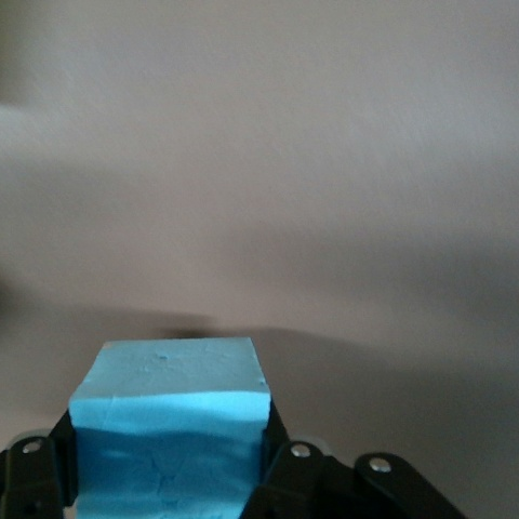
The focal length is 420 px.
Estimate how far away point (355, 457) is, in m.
0.229
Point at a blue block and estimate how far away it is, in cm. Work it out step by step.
Position in the image: (169, 413)
Edge pixels: (76, 428), (264, 428)
Apparent size = 264 − 76 = 188 px
Real size ≈ 5.7 cm
Depth = focal length × real size / apparent size = 420 × 5.7 / 188 = 12.7 cm
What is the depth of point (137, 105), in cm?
19.3
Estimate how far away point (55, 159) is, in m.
0.200
